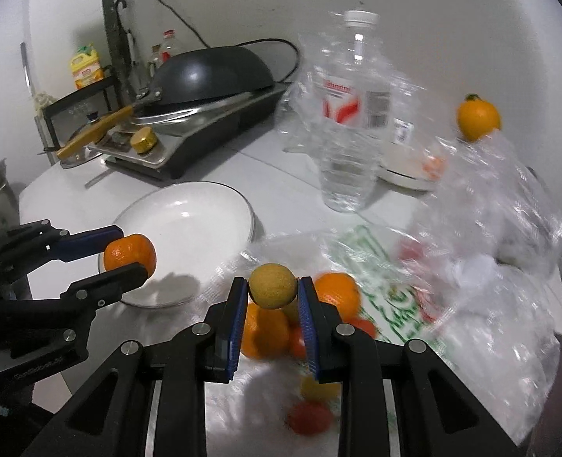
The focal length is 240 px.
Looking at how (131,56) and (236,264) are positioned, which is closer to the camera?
(236,264)

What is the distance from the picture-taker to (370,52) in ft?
0.543

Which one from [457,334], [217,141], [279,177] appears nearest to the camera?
[457,334]

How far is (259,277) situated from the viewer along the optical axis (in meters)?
0.116

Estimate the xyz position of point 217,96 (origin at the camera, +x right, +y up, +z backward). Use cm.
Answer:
(-11.5, 24.3, -38.4)

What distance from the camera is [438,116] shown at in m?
0.243

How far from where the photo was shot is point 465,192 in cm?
15.4

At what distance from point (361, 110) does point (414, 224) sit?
0.116 m

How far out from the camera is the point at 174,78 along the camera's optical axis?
36.3 cm

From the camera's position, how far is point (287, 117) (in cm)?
35.3

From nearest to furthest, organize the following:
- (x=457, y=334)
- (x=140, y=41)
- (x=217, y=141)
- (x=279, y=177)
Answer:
(x=457, y=334) < (x=279, y=177) < (x=217, y=141) < (x=140, y=41)

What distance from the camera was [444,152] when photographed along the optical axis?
0.832 feet

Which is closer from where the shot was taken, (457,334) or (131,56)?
(457,334)

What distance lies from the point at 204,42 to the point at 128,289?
30.70 inches

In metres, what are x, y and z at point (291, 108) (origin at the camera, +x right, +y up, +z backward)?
(0.018, 0.186, -0.340)

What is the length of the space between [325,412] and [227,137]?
442mm

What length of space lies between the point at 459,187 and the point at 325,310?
0.161 meters

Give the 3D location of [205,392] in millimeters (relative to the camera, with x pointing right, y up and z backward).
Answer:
(-55, -123, -143)

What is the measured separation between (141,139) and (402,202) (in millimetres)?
366

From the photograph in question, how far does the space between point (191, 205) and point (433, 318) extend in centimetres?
28.9

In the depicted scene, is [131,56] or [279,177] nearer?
[279,177]

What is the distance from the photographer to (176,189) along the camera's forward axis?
0.285 meters

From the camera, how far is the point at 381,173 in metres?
0.299
